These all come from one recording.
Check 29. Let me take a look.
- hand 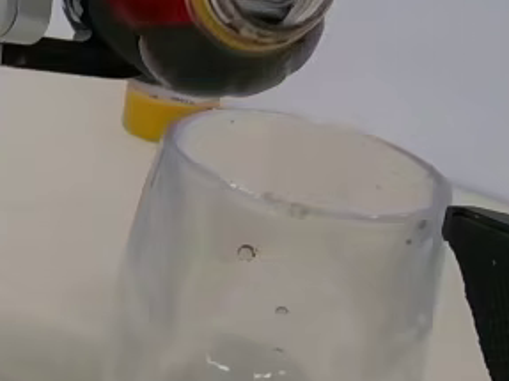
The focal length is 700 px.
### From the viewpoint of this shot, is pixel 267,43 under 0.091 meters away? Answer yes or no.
No

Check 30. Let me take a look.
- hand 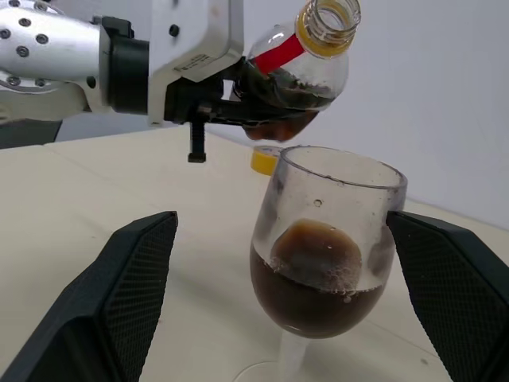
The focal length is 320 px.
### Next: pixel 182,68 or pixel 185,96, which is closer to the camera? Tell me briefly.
Should be pixel 182,68.

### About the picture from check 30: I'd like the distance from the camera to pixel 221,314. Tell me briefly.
Roughly 0.280 meters.

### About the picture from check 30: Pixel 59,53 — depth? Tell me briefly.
Estimated at 0.172 meters.

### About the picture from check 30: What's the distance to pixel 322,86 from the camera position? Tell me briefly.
Depth: 0.183 meters.

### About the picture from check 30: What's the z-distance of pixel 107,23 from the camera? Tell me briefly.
I'd say 0.186 meters.

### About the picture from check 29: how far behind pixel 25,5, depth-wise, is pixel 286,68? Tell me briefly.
I'd say 0.026 meters.

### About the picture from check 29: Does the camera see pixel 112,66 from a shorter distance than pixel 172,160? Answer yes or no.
No

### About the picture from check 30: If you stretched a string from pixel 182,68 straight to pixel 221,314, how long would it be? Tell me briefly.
roughly 0.210 meters

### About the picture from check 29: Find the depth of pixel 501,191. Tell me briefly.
Roughly 0.675 meters.

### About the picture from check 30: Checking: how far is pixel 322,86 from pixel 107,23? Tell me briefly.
My estimate is 0.134 meters.

